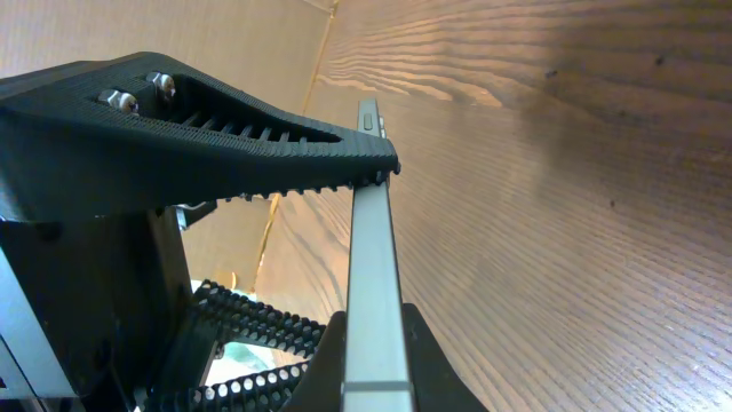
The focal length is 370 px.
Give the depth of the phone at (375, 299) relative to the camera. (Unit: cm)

7.2 cm

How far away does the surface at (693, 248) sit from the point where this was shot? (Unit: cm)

15.4 cm

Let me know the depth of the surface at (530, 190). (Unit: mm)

231 mm

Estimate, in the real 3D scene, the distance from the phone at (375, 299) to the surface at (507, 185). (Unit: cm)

20.1 cm

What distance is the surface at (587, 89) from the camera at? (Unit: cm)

21.0 cm

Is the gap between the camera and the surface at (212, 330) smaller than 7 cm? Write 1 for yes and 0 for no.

0

